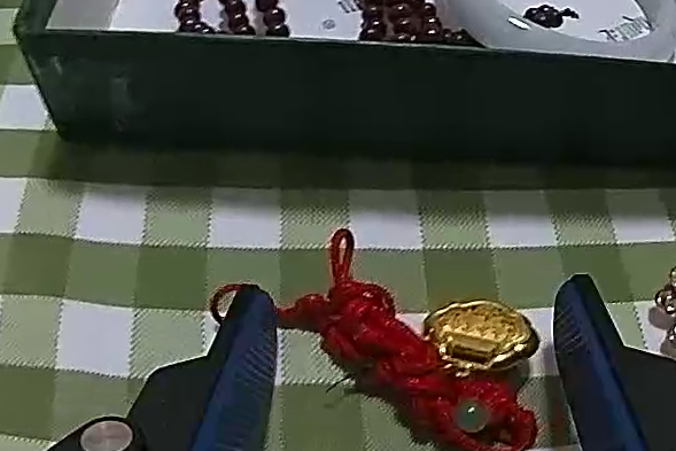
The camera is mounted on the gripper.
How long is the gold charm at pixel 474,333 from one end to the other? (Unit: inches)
0.8 inches
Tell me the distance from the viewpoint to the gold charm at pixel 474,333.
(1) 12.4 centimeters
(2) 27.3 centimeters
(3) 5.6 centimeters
(1)
